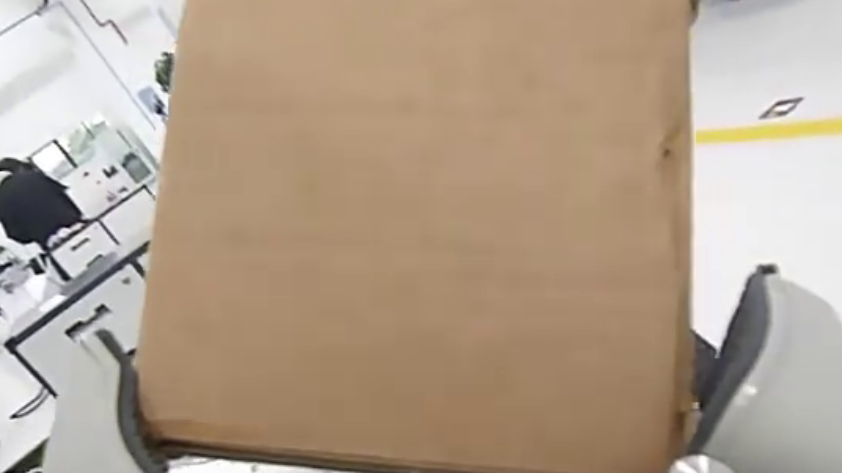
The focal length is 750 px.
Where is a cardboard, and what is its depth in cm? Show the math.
Location: (424, 250)
Opposite edges: (159, 201), (690, 213)
Apparent size = sqrt((690 - 159)**2 + (213 - 201)**2) = 531 px
Real size ~ 7.4 cm
Distance from the camera = focal length * real size / apparent size = 750 * 7.4 / 531 = 10.5 cm
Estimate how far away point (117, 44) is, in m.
6.14
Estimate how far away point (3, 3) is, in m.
6.33
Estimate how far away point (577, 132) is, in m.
0.10
